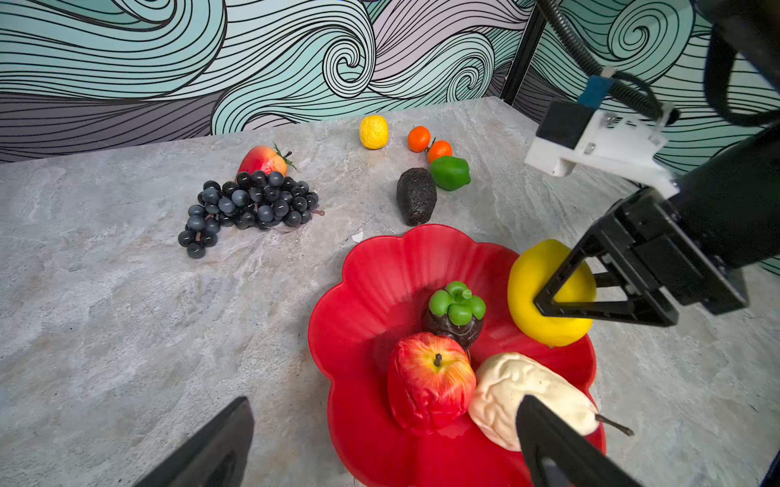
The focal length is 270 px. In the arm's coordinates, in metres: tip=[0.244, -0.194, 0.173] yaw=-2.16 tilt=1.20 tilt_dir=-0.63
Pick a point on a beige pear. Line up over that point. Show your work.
Beige pear: pixel (506, 388)
Going straight down, the gripper lands at: (362, 460)
Error right in the picture ≈ 0.106 m
Error up in the picture ≈ 0.040 m
Picture right, in the arm's axes = (cos(yaw), sin(yaw)) = (cos(-2.16), sin(-2.16)) = (-0.556, -0.831)
Picture up, in the arm's axes = (-sin(yaw), cos(yaw)) = (0.831, -0.556)
Move = error right × picture right + error up × picture up = 0.106 × (-0.556, -0.831) + 0.040 × (0.831, -0.556) = (-0.026, -0.110) m
New position = tip + move = (0.244, -0.194) + (-0.026, -0.110) = (0.218, -0.304) m
Length of the move = √((-0.026)² + (-0.110)²) = 0.113 m
Already lined up (within 0.02 m)? 0.113 ≥ 0.02, so no
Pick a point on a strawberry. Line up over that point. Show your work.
Strawberry: pixel (261, 160)
Going straight down, the gripper lands at: (362, 460)
Error right in the picture ≈ -0.152 m
Error up in the picture ≈ 0.314 m
Picture right, in the arm's axes = (cos(yaw), sin(yaw)) = (cos(-2.16), sin(-2.16)) = (-0.556, -0.831)
Picture up, in the arm's axes = (-sin(yaw), cos(yaw)) = (0.831, -0.556)
Move = error right × picture right + error up × picture up = -0.152 × (-0.556, -0.831) + 0.314 × (0.831, -0.556) = (0.345, -0.048) m
New position = tip + move = (0.244, -0.194) + (0.345, -0.048) = (0.589, -0.242) m
Length of the move = √(0.345² + (-0.048)²) = 0.348 m
Already lined up (within 0.02 m)? 0.348 ≥ 0.02, so no
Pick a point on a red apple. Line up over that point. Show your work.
Red apple: pixel (431, 380)
Going straight down, the gripper lands at: (362, 460)
Error right in the picture ≈ 0.046 m
Error up in the picture ≈ 0.041 m
Picture right, in the arm's axes = (cos(yaw), sin(yaw)) = (cos(-2.16), sin(-2.16)) = (-0.556, -0.831)
Picture up, in the arm's axes = (-sin(yaw), cos(yaw)) = (0.831, -0.556)
Move = error right × picture right + error up × picture up = 0.046 × (-0.556, -0.831) + 0.041 × (0.831, -0.556) = (0.008, -0.061) m
New position = tip + move = (0.244, -0.194) + (0.008, -0.061) = (0.252, -0.255) m
Length of the move = √(0.008² + (-0.061)²) = 0.062 m
Already lined up (within 0.02 m)? 0.062 ≥ 0.02, so no
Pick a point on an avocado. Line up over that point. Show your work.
Avocado: pixel (415, 196)
Going straight down, the gripper lands at: (362, 460)
Error right in the picture ≈ 0.061 m
Error up in the picture ≈ 0.274 m
Picture right, in the arm's axes = (cos(yaw), sin(yaw)) = (cos(-2.16), sin(-2.16)) = (-0.556, -0.831)
Picture up, in the arm's axes = (-sin(yaw), cos(yaw)) = (0.831, -0.556)
Move = error right × picture right + error up × picture up = 0.061 × (-0.556, -0.831) + 0.274 × (0.831, -0.556) = (0.194, -0.203) m
New position = tip + move = (0.244, -0.194) + (0.194, -0.203) = (0.438, -0.397) m
Length of the move = √(0.194² + (-0.203)²) = 0.281 m
Already lined up (within 0.02 m)? 0.281 ≥ 0.02, so no
